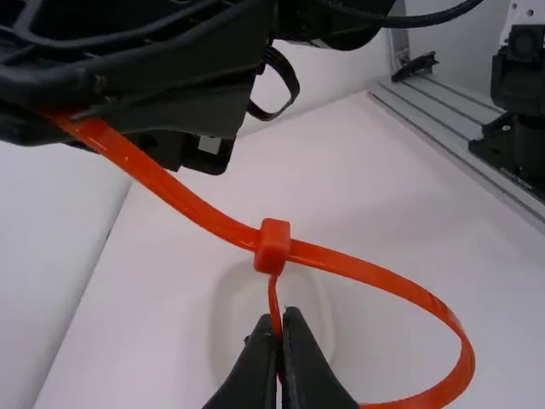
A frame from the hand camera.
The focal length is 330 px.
> What's the depth to the spot at pixel (286, 299)?
1. 20.8 centimetres
2. 42.1 centimetres
2
> Determine whether the spot at pixel (301, 110) or the spot at pixel (392, 210) is closer to the camera.
1. the spot at pixel (301, 110)
2. the spot at pixel (392, 210)
2
> Tell me whether the spot at pixel (405, 231) is closer to the camera than the spot at pixel (132, 66).
1. No
2. Yes
1
> how far apart the spot at pixel (123, 237) and the spot at pixel (301, 110)
1. 11.6 centimetres
2. 53.4 centimetres
3. 114.9 centimetres
4. 24.9 centimetres
2
> I need the actual distance from the spot at pixel (405, 231) to the spot at pixel (170, 361), not the on-screen one.
1. 9.8 centimetres
2. 18.4 centimetres
3. 64.8 centimetres
4. 34.5 centimetres
4
> Need to know if the spot at pixel (170, 361) is further from the camera than the spot at pixel (123, 237).
1. Yes
2. No
2
> Please compute the straight-line distance between the spot at pixel (286, 299) and the spot at pixel (392, 210).
1. 56.0 centimetres
2. 33.5 centimetres
3. 20.0 centimetres
3
